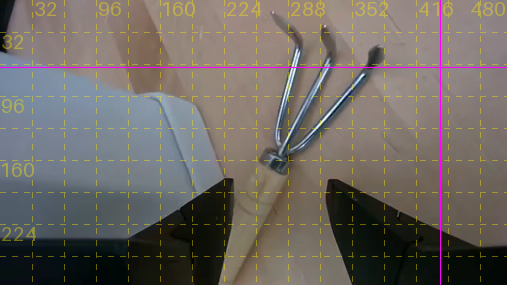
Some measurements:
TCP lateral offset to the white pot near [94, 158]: left: 7.2 centimeters
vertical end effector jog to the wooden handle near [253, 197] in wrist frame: down: 1.0 centimeters
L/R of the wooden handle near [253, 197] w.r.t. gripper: left
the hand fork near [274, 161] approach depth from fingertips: 1.3 centimeters
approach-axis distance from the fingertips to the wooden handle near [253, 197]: 1.0 centimeters
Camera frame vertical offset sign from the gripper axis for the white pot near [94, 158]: up
